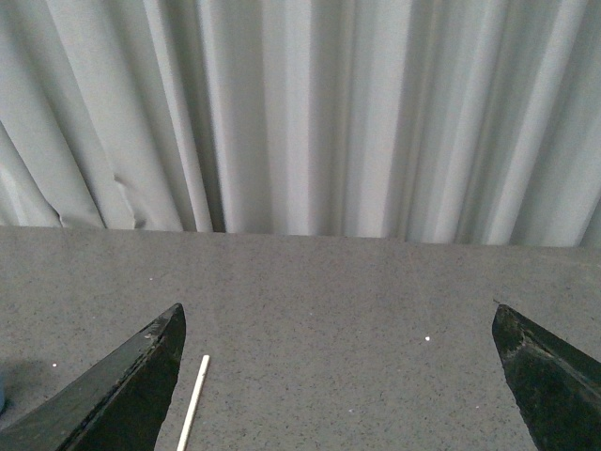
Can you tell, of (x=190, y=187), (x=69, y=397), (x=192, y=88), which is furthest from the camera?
(x=190, y=187)

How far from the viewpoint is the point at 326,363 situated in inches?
17.18

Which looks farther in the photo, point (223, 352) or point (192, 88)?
point (192, 88)

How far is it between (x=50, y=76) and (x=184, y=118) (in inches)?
8.70

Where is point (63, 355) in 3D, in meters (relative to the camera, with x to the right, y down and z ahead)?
(-0.289, 0.153, 0.451)

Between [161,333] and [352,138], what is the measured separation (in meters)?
0.592

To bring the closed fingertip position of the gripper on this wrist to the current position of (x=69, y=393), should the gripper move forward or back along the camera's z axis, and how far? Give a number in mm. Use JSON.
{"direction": "back", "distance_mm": 34}

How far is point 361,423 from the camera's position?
0.373m

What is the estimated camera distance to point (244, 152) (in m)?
0.648

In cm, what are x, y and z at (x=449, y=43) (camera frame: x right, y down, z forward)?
(21.8, -27.4, 54.6)

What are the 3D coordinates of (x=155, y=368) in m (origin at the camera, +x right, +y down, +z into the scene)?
(-0.032, 0.030, 0.081)

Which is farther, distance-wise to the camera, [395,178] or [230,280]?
[395,178]

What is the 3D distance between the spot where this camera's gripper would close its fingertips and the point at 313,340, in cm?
38.4

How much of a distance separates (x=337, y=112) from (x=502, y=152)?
11.02 inches

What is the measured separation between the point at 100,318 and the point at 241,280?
0.653 ft

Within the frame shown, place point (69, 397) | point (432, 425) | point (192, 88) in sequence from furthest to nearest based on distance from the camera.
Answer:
point (192, 88) → point (432, 425) → point (69, 397)

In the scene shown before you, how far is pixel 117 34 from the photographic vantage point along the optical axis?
54.5 centimetres

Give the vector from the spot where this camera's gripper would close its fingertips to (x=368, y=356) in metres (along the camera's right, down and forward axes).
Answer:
(0.073, 0.128, 0.344)

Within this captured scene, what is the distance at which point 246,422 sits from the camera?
375 mm

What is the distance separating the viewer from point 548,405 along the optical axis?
79 millimetres

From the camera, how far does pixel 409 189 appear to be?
0.674 metres

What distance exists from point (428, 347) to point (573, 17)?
461 millimetres

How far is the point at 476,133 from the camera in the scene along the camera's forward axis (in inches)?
22.88

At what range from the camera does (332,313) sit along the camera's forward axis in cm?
51.0

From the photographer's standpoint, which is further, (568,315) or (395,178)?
(395,178)

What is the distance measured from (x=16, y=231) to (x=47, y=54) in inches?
13.37

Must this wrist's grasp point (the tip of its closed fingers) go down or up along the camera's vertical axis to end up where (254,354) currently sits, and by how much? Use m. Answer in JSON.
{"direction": "down", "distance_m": 0.127}
